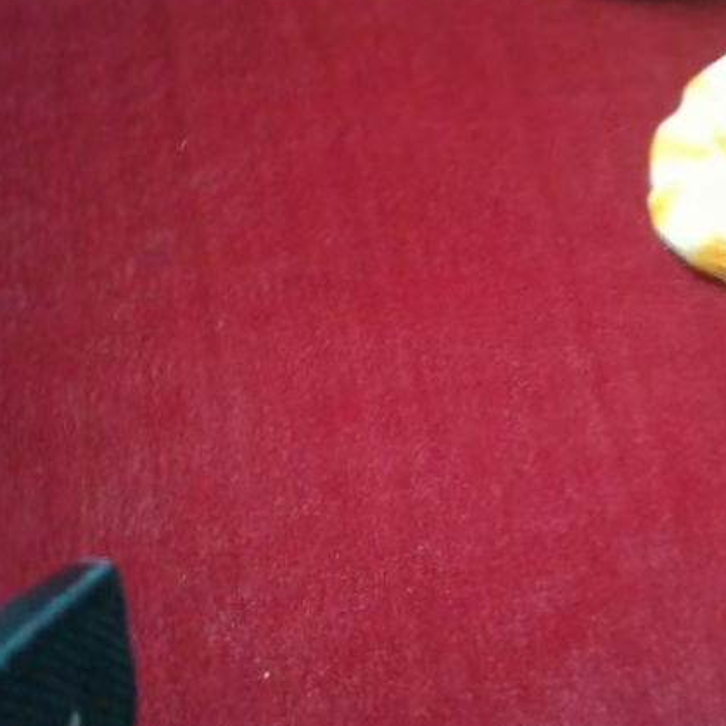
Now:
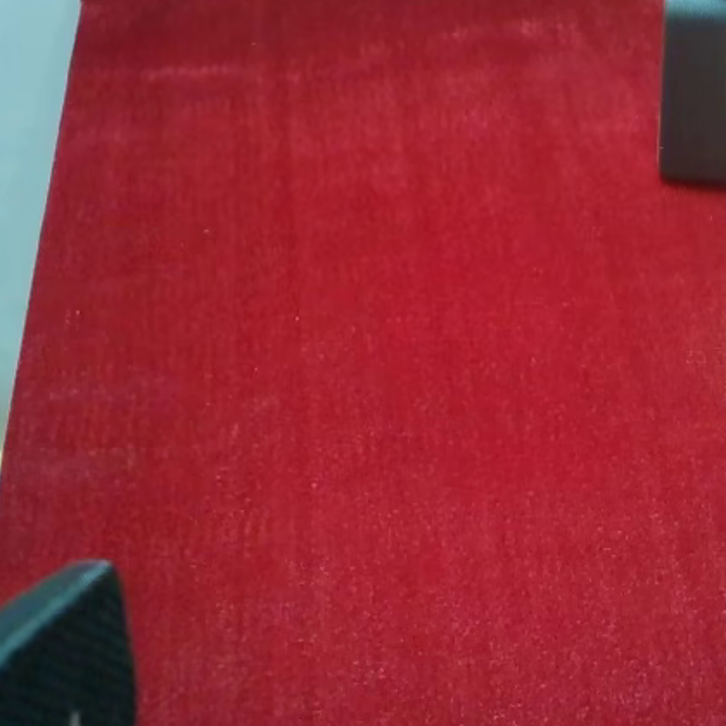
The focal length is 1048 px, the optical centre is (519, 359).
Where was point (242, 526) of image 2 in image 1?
[148, 370]
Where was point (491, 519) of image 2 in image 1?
[406, 356]
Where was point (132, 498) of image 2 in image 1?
[25, 345]
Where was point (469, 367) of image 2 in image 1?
[375, 197]
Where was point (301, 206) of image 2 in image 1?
[178, 15]
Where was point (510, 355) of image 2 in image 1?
[417, 183]
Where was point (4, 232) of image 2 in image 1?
out of view
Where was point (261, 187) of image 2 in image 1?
out of view
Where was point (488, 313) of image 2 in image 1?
[391, 138]
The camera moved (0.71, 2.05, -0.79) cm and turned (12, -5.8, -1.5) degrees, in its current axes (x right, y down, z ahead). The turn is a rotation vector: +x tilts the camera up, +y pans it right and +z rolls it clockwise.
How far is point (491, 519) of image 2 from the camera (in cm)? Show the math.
Same point in image 1: (406, 356)
Lens distortion: small
Without the rotation = (406, 356) rotated by (-12, 5.8, 1.5) degrees = (509, 577)
Parallax in y = 577 - 519 = 58 px
Pixels from centre = 577 - 359 = 218 px
Depth = (focal length · move down - pixels from centre · move ahead) / parallax = (1048 · 2.05 - 218 · (-0.79)) / 58 = (2148.4 - (-172.22)) / 58 = 2320.62 / 58 = 40.0 cm
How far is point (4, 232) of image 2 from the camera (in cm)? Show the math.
Same point in image 1: out of view, so can't triangulate
Estimated depth ≈ 74.8 cm
